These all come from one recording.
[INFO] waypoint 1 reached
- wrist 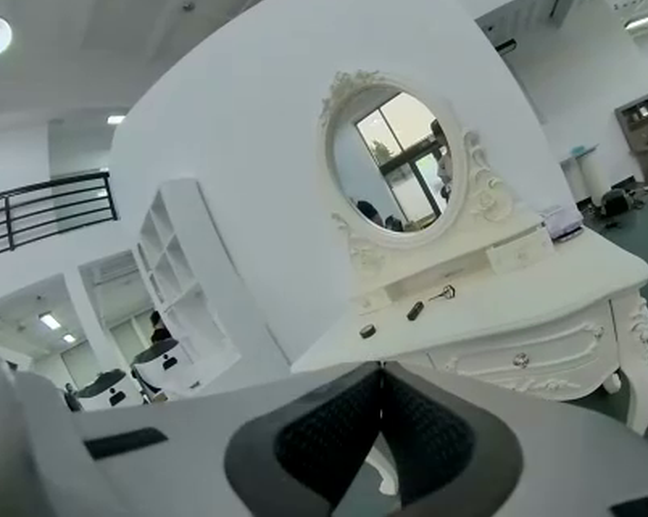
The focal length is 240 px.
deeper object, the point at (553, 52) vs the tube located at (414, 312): The point at (553, 52).
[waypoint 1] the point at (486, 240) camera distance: 0.59 metres.
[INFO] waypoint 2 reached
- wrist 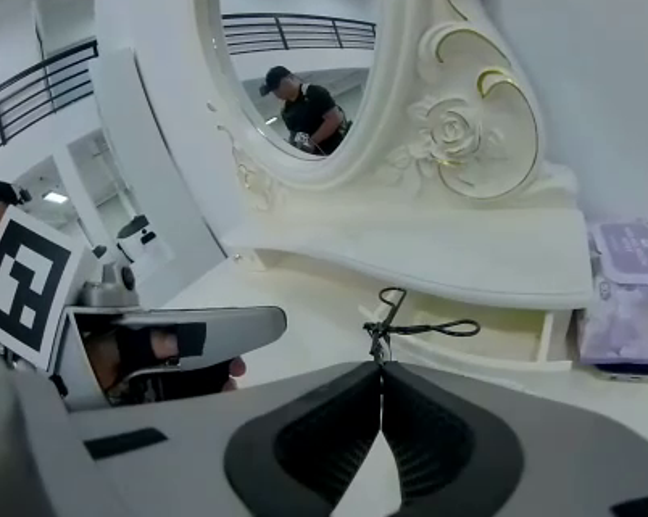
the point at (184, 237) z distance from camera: 1.33 metres.
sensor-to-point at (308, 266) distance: 0.51 metres.
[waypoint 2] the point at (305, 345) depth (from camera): 0.32 metres.
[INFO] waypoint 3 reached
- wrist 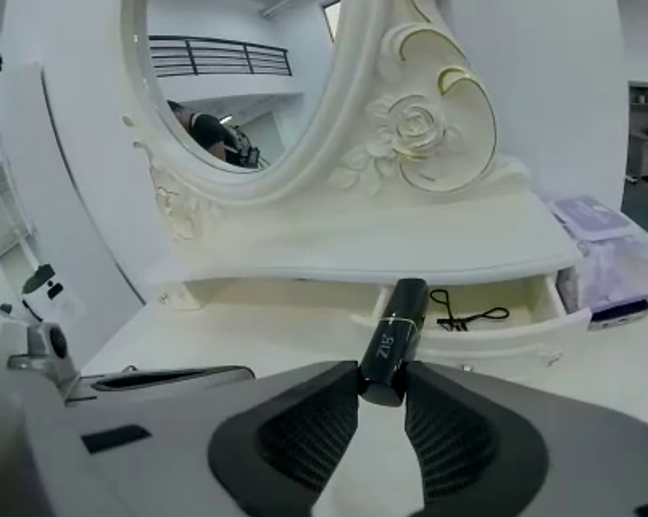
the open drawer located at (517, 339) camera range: 0.12 metres.
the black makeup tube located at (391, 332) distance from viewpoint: 0.11 metres.
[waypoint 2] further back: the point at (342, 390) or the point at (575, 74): The point at (575, 74).
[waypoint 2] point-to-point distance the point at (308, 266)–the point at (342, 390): 0.44 metres.
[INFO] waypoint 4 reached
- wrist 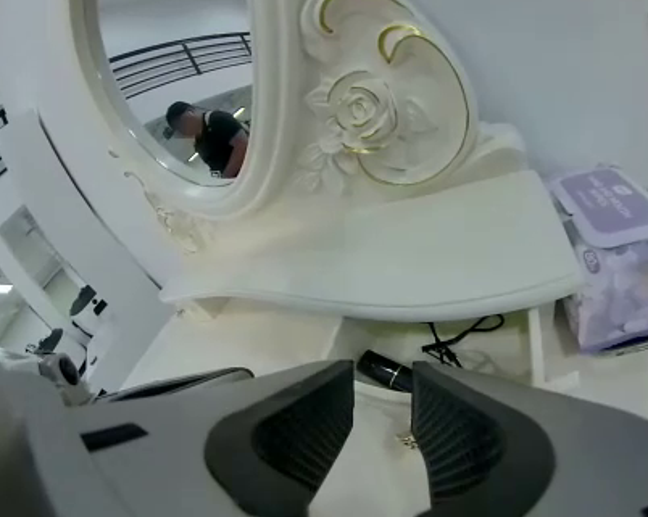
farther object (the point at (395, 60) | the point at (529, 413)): The point at (395, 60).
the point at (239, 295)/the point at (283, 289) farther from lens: The point at (239, 295).
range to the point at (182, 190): 0.42 metres.
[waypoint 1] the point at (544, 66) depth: 1.63 metres.
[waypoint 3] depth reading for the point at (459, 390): 0.07 metres.
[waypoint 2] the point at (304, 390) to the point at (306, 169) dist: 0.39 metres.
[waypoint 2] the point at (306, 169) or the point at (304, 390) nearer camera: The point at (304, 390).
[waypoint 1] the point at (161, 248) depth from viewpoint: 1.73 metres.
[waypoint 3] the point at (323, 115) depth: 0.25 metres.
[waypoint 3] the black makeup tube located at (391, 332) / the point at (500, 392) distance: 0.06 metres.
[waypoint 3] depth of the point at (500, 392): 0.06 metres.
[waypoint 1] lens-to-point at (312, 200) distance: 1.09 metres.
